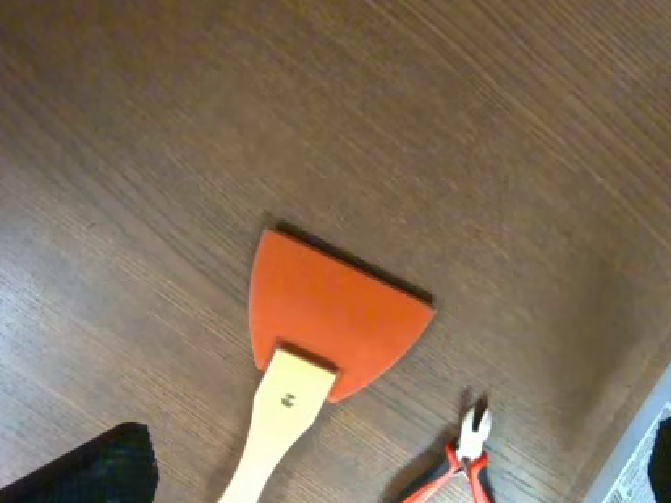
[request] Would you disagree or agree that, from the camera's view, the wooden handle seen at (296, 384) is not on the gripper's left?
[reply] Disagree.
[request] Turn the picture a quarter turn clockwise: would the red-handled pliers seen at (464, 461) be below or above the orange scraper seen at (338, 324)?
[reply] Below.
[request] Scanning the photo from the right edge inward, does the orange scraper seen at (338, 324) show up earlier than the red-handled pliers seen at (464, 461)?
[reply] No.
